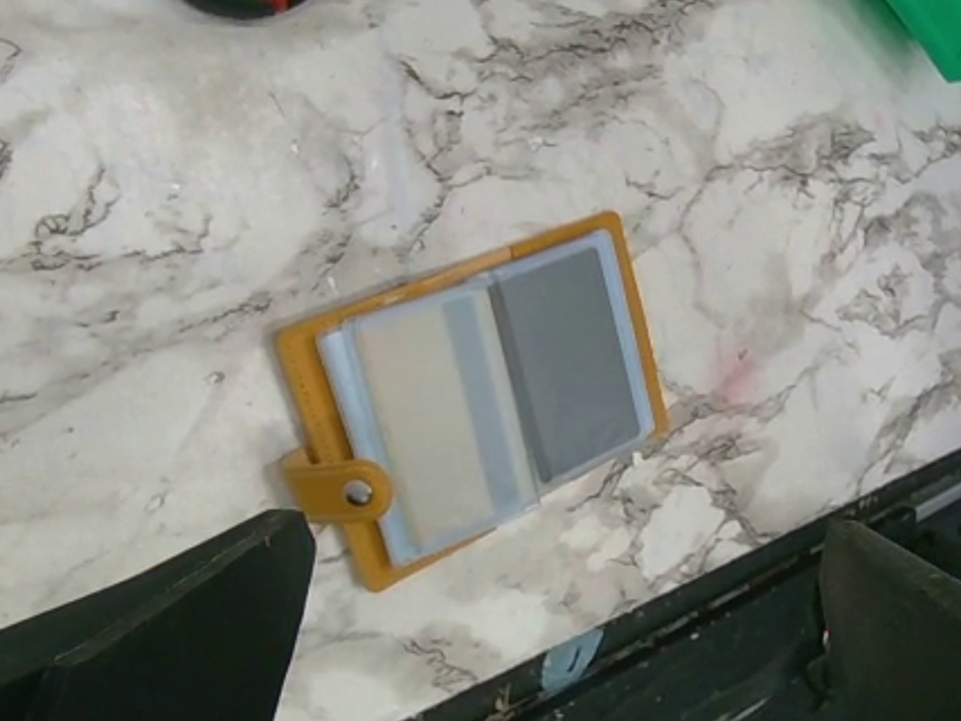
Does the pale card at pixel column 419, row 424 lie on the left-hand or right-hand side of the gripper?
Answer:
left
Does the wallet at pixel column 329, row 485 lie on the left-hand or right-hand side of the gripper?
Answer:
left
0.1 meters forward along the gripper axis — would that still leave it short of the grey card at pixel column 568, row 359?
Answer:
Yep
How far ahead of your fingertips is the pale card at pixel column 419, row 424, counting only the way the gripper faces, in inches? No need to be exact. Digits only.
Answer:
5
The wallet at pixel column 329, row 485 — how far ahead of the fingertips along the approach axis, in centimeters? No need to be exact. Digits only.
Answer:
9
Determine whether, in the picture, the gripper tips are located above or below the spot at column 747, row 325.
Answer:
Below
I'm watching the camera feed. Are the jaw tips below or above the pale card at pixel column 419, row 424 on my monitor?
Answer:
Below
